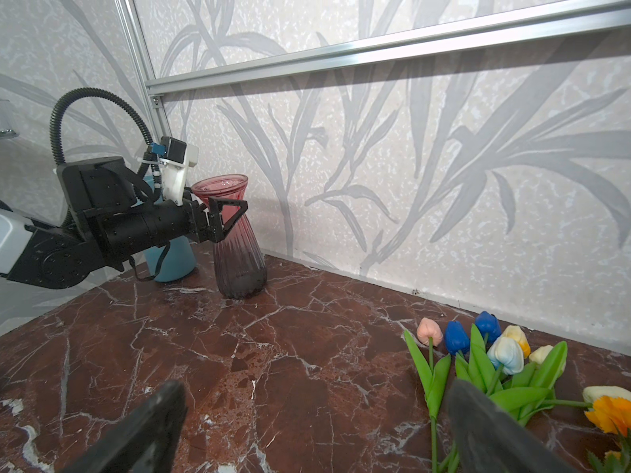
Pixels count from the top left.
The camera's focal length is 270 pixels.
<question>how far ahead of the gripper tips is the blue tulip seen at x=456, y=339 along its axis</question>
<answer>~215 millimetres</answer>
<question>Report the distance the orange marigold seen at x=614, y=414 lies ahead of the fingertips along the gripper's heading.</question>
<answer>~97 millimetres</answer>
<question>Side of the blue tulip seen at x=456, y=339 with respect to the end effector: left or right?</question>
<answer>right</answer>
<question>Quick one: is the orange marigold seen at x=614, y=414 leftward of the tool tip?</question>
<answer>no</answer>
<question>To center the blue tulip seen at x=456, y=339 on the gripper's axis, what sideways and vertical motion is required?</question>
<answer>right: 206 millimetres / down: 202 millimetres</answer>
